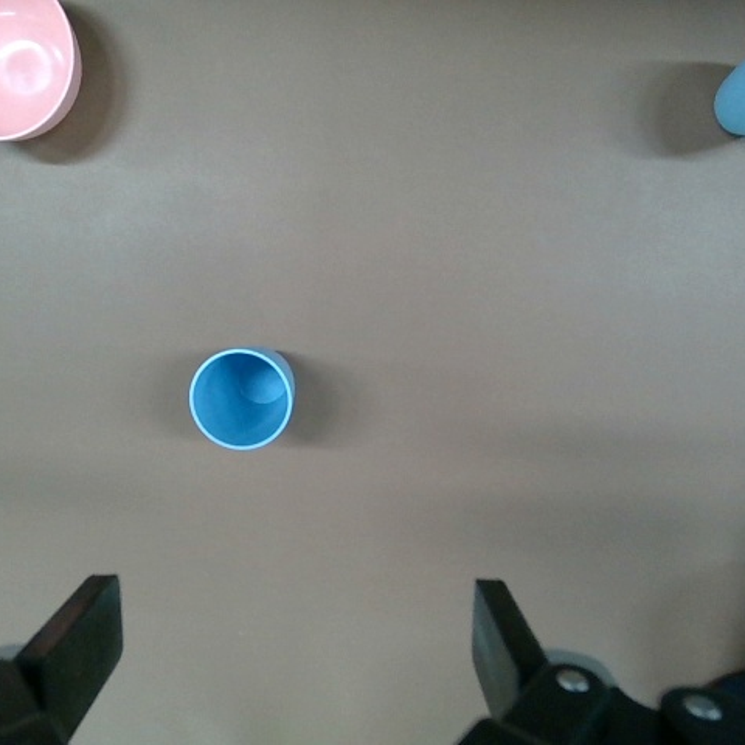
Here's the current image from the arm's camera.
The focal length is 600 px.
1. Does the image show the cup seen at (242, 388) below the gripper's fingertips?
No.
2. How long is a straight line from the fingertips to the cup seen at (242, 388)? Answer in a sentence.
I estimate 41.1 cm.
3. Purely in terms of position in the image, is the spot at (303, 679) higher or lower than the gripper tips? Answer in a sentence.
The spot at (303, 679) is lower in the image.
